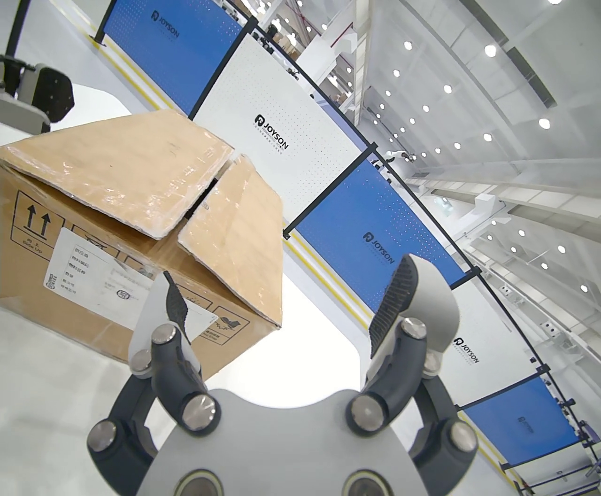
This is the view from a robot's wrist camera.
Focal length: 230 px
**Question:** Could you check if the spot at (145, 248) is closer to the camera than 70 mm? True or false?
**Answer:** false

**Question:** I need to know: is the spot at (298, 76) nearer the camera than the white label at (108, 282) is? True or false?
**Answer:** false

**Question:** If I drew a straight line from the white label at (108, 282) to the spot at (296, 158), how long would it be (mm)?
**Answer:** 2131 mm

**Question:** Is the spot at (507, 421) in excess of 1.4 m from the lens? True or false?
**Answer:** true

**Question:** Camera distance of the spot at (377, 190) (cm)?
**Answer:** Around 204.4 cm.

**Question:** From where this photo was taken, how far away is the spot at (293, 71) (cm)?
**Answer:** The spot at (293, 71) sits about 189.8 cm away.

